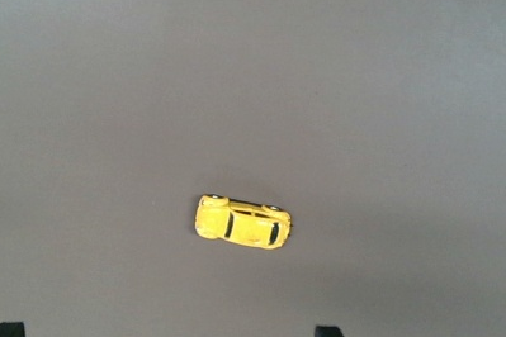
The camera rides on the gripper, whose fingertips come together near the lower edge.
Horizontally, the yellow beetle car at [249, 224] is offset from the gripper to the right.
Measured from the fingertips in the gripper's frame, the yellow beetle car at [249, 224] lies 0.060 m to the right, 0.054 m down and 0.359 m forward.
